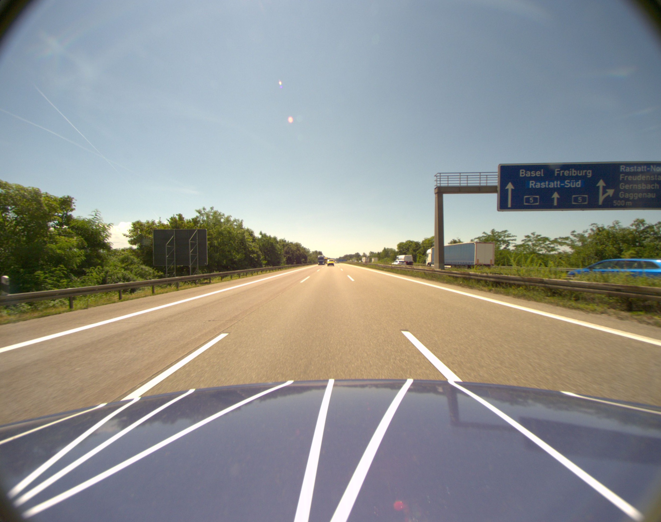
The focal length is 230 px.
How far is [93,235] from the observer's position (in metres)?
14.9

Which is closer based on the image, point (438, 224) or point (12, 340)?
point (12, 340)

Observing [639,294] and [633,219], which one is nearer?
[639,294]

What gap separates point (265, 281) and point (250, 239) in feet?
70.4

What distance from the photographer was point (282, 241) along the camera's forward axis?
76051 mm

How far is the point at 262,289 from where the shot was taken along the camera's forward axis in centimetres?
1375

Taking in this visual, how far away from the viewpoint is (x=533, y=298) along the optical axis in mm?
7811

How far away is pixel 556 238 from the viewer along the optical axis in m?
33.1

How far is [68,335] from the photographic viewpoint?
5644 millimetres

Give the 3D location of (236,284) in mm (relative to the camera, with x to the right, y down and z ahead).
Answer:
(-7102, 1574, 17324)

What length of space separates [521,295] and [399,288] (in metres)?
5.09

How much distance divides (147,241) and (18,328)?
17423 mm

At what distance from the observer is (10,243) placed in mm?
11539

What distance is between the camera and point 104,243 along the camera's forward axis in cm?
1559

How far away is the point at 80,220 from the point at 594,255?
45378 mm

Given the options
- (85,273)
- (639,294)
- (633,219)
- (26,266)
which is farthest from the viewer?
(633,219)

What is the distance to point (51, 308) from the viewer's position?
368 inches

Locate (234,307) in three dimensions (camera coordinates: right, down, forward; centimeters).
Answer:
(-362, 162, 865)

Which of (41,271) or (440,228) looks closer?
(41,271)

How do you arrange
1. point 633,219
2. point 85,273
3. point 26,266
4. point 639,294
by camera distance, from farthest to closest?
1. point 633,219
2. point 85,273
3. point 26,266
4. point 639,294

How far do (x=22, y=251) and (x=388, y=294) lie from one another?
17.7 metres

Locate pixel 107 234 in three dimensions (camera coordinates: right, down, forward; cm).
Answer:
(-1550, -203, 1604)

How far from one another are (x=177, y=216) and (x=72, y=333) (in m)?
23.5
